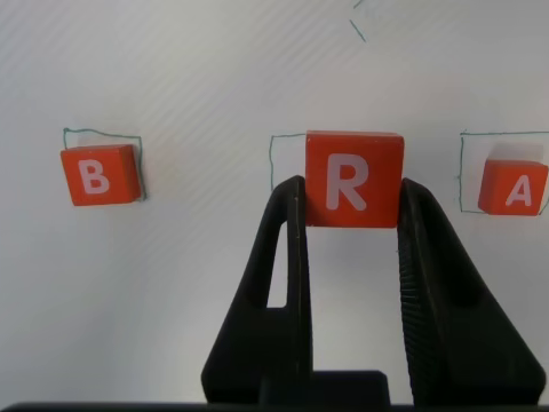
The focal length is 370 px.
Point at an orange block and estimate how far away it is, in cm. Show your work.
Location: (515, 177)
Endpoints: (482, 185), (543, 190)
Size in the image = sqrt((543 - 482)^2 + (190 - 185)^2) = 61 px
Actual size: about 3.3 cm
Distance from the camera = focal length * actual size / size in the image = 370 * 3.3 / 61 = 20.0 cm
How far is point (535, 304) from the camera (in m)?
0.247
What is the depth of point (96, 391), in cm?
24.4
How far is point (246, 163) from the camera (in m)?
0.205
